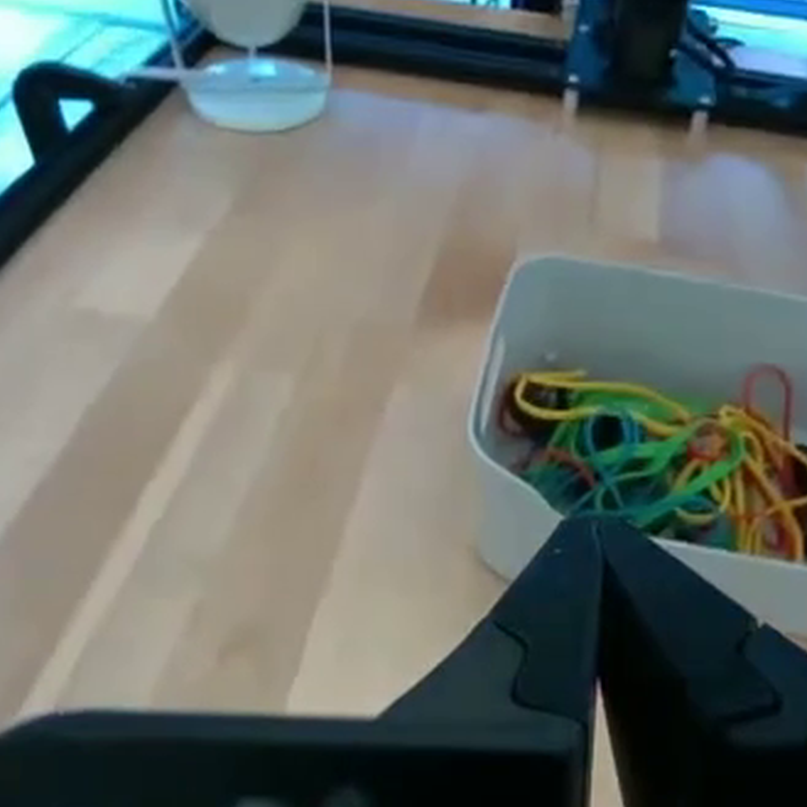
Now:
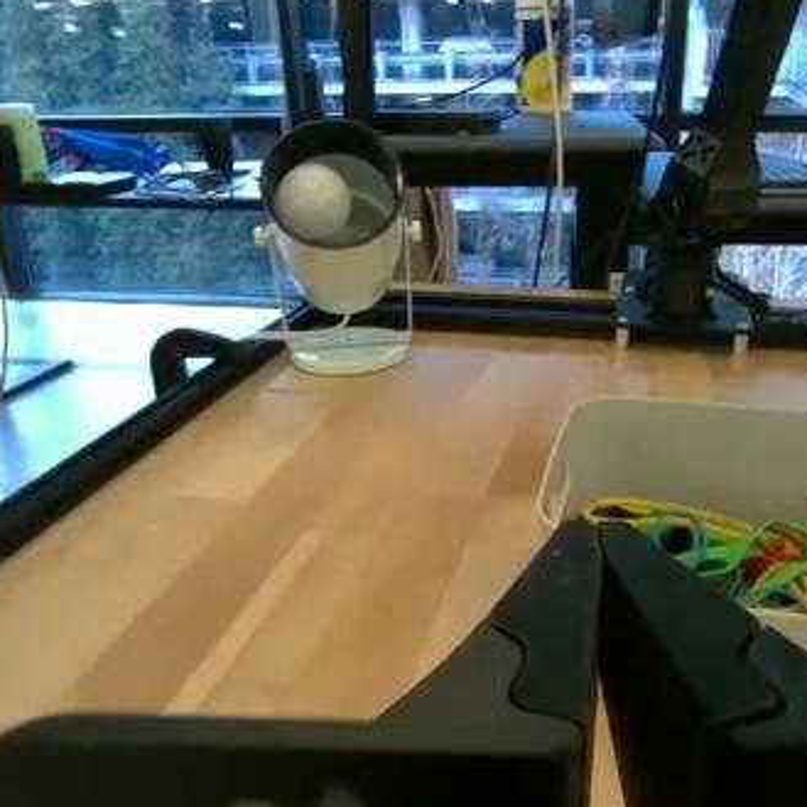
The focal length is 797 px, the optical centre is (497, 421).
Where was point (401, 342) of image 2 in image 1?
[318, 88]
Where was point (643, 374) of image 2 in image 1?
[589, 152]
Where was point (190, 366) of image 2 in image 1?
[66, 115]
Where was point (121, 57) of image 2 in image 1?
out of view
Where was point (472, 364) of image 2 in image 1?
[400, 124]
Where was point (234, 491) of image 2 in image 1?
[135, 303]
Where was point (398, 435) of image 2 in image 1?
[317, 229]
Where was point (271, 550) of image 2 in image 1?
[183, 388]
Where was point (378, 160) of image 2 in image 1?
out of view
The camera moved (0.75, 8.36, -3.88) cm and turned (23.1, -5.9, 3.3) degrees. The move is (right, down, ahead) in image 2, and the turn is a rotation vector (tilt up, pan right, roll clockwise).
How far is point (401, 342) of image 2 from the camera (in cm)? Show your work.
Match in image 1: (318, 88)
Lens distortion: small
With the camera's turn undone = (318, 88) rotated by (-23.1, 5.9, -3.3) degrees = (405, 437)
Disparity in y = 437 − 342 = 95 px
Pixels from centre = 437 − 421 = 16 px
Depth = (focal length × move down − pixels from centre × move ahead) ÷ disparity = (797 × 8.36 − 16 × (-3.88)) ÷ 95 = (6662.92 − (-62.08)) ÷ 95 = 6725 ÷ 95 = 70.8 cm
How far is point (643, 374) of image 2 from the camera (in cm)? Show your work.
Match in image 1: (589, 152)
Lens distortion: small
With the camera's turn undone = (589, 152) rotated by (-23.1, 5.9, -3.3) degrees = (661, 475)
Disparity in y = 475 − 374 = 101 px
Pixels from centre = 475 − 421 = 54 px
Depth = (focal length × move down − pixels from centre × move ahead) ÷ disparity = (797 × 8.36 − 54 × (-3.88)) ÷ 101 = (6662.92 − (-209.52)) ÷ 101 = 6872.44 ÷ 101 = 68.0 cm
